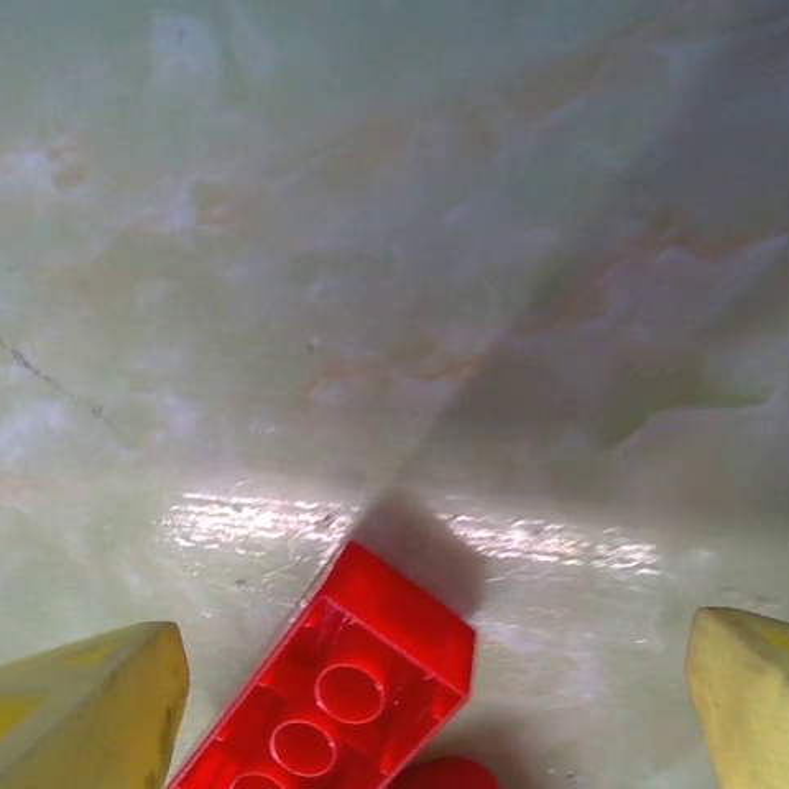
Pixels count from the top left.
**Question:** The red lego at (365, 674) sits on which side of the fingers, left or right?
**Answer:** left

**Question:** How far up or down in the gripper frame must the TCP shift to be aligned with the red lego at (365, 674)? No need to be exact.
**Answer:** 2 cm down

